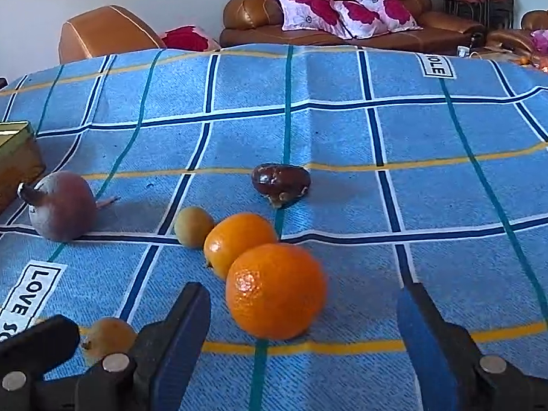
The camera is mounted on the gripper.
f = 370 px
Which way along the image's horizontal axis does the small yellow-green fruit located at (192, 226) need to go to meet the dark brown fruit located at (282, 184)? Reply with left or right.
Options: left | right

right

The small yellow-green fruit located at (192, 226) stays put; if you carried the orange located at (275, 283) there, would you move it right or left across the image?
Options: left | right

left

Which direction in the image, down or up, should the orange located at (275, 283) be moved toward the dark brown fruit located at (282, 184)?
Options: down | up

up

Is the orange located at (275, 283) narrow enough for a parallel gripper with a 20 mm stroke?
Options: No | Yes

No

